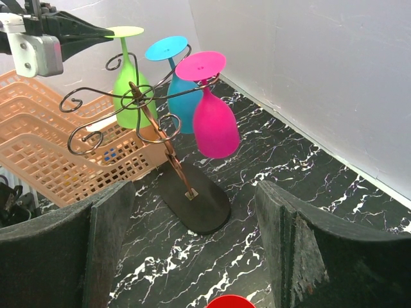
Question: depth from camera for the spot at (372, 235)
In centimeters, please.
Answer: 6.4 centimeters.

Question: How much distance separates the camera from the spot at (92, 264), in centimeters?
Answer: 9.9 centimeters.

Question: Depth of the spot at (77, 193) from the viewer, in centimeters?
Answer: 62.5 centimeters.

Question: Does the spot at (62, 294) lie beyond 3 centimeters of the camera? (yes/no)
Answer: Yes.

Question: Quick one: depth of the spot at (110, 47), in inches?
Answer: 32.3 inches.

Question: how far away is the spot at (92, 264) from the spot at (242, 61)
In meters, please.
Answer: 0.788 meters.

